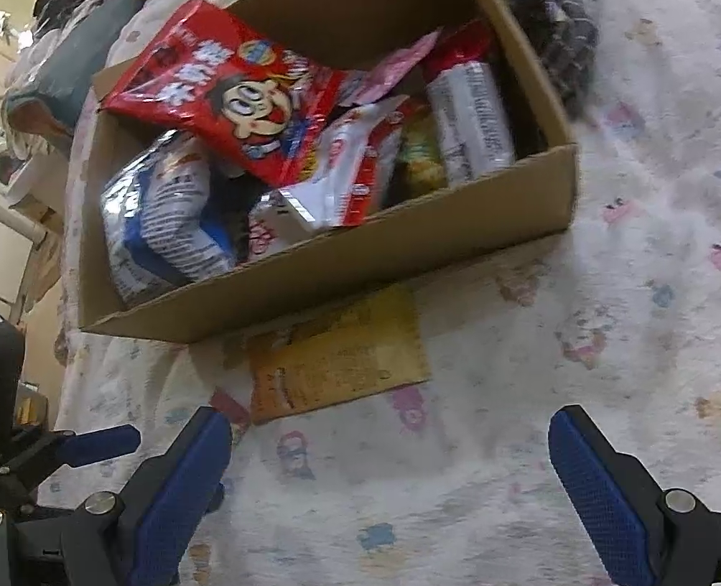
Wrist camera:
how far is the spot at pixel (233,134) from the spot at pixel (388,103) in real life
about 8 cm
camera to the spot at pixel (388,103) distance pls
about 21 cm
What's the depth of the spot at pixel (241,21) in this frame?
about 24 cm
Let me check the distance from the spot at pixel (241,21) to the spot at pixel (636,416).
about 31 cm
Between the spot at pixel (225,532) and the spot at pixel (636,416), which is nearer the lens?
the spot at pixel (636,416)
I'm wondering how far the spot at pixel (338,169) is from the spot at pixel (253,370).
about 14 cm
